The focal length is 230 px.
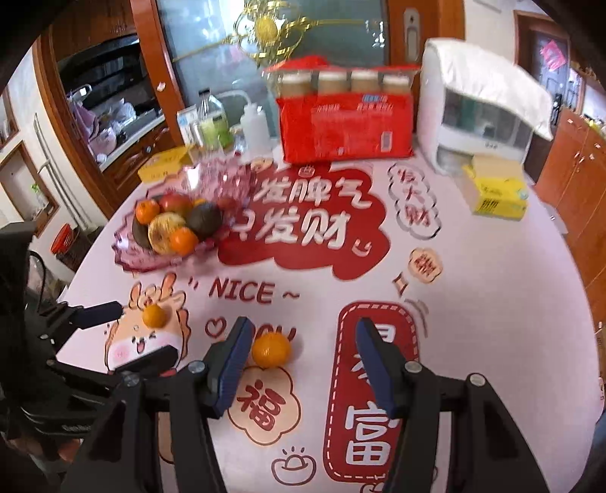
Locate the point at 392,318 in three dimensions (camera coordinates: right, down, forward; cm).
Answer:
(10.2, 6.6, 24.9)

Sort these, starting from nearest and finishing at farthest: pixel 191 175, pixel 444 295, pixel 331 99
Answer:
pixel 444 295, pixel 331 99, pixel 191 175

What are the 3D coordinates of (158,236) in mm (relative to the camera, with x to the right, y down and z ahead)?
(-225, -38, 307)

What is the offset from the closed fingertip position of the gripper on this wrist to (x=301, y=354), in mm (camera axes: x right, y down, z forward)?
(-4, 64, 108)

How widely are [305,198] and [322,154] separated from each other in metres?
0.121

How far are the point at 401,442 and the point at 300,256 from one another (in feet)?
0.920

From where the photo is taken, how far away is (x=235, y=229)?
368mm

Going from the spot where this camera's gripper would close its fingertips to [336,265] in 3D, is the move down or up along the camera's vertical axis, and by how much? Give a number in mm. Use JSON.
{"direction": "up", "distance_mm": 31}

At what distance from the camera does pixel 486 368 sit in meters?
0.188

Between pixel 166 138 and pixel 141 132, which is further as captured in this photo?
pixel 166 138

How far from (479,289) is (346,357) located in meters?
0.207

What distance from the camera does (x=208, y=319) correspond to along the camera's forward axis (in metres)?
0.274

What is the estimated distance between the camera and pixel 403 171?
1.376ft

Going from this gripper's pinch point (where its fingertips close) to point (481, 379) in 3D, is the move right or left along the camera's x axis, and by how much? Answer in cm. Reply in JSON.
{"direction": "right", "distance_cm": 6.7}

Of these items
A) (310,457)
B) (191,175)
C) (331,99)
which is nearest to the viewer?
(310,457)

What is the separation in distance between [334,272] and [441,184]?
30.5cm

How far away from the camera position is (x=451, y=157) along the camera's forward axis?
0.360 meters

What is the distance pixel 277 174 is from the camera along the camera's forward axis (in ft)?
1.488

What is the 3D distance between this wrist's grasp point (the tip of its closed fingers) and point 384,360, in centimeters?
5.6

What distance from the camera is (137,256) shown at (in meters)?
0.303

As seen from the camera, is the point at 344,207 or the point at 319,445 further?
the point at 344,207

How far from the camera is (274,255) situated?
1.063 feet

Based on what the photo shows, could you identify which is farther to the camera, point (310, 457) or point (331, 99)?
point (331, 99)

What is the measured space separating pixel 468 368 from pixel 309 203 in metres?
0.343

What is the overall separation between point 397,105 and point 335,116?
13.0cm

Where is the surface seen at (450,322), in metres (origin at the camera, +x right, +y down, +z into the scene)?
(0.176, 0.073, 0.232)

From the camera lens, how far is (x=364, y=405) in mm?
195
